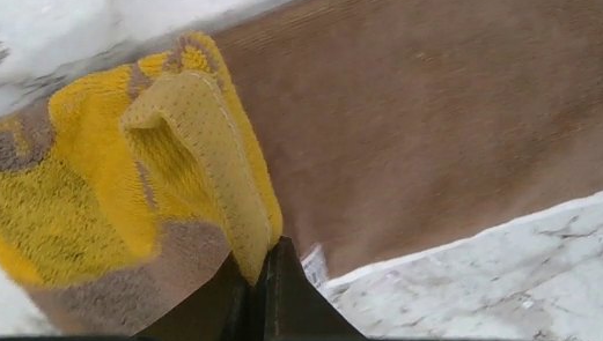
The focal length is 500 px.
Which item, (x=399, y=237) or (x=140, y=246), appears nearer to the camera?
(x=140, y=246)

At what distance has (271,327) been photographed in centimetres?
8.0

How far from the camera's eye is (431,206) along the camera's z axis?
8.93 inches

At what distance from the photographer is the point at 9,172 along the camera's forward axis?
0.174 meters

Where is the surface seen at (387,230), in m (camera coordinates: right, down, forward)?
(0.039, 0.028, 0.232)

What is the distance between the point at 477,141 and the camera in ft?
0.712

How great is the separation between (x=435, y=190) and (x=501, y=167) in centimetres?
3.1

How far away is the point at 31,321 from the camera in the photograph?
0.844ft

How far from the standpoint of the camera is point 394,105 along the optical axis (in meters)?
0.206

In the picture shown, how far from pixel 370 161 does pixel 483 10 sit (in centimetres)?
7.2

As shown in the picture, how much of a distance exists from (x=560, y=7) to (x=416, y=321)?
0.541 feet

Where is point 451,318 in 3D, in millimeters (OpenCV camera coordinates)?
(80, 79, 267)

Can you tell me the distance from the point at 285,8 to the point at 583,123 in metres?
0.135

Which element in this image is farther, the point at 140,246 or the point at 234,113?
the point at 140,246

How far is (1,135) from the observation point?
0.549 ft

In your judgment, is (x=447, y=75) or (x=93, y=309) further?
(x=93, y=309)

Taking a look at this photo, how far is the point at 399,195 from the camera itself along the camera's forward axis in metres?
0.222

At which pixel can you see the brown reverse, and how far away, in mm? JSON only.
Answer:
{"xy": [475, 96], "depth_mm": 208}
